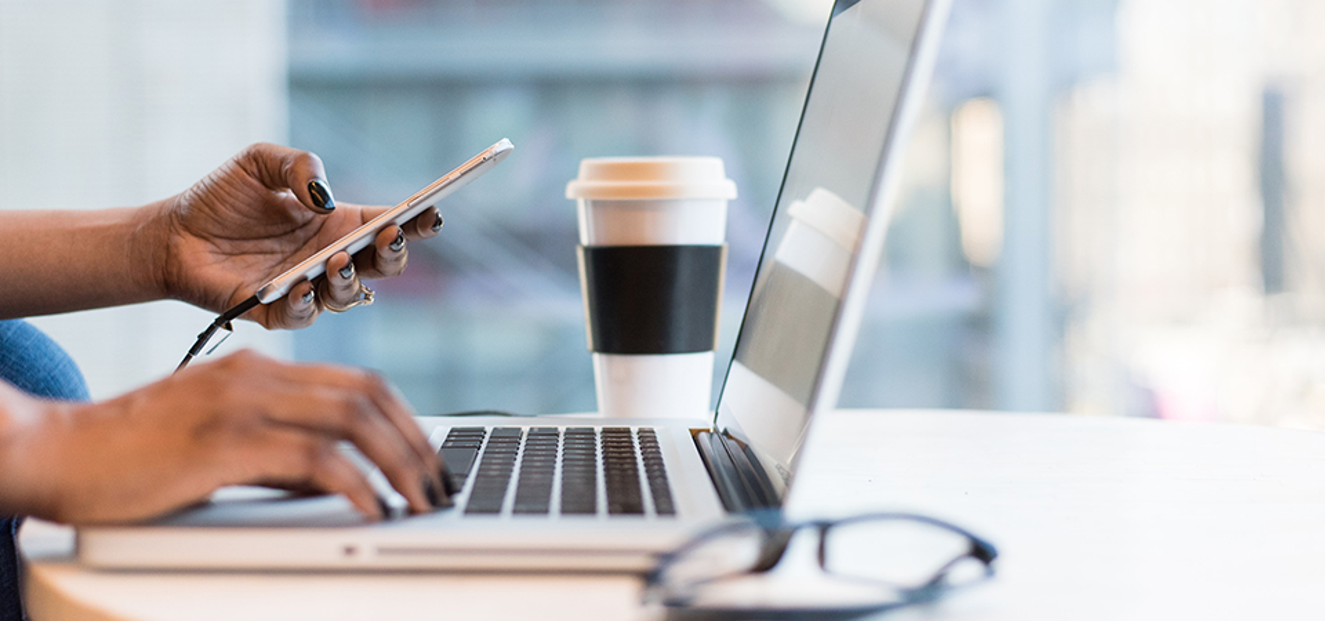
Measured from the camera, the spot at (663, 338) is 680 mm away.
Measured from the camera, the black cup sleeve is 678 mm away.
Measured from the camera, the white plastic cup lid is 675 mm away.
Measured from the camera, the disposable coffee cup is 677 mm away.
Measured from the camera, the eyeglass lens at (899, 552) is 423 mm away.
